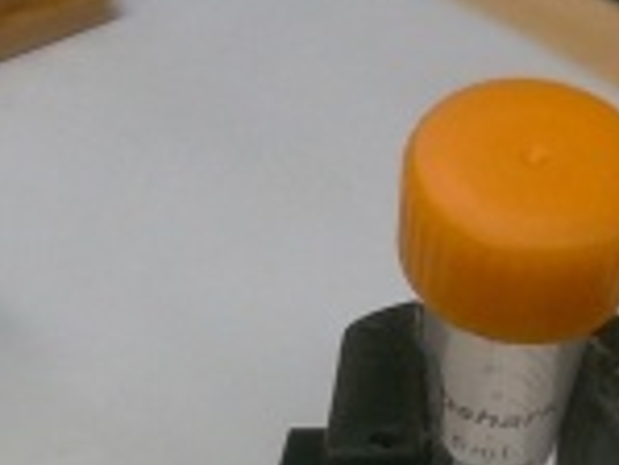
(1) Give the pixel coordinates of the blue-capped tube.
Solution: No blue-capped tube in view.
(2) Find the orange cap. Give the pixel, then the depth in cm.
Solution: x=529, y=209, 6.4 cm
